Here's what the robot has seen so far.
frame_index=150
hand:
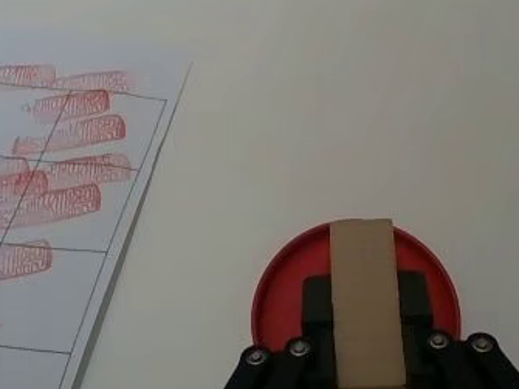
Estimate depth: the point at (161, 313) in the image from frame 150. approx. 207mm
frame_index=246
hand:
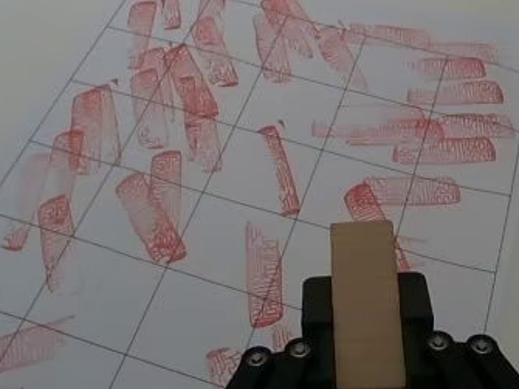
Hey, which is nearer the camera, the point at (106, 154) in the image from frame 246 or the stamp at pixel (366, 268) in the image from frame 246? the stamp at pixel (366, 268) in the image from frame 246
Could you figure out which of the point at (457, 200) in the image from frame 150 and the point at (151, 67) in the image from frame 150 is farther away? the point at (151, 67) in the image from frame 150
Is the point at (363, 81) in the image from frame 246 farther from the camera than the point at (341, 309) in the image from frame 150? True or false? true
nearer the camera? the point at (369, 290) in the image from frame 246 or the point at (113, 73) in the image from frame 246 the point at (369, 290) in the image from frame 246
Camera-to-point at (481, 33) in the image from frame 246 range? approx. 265mm
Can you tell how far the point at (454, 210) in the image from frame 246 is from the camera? approx. 235mm
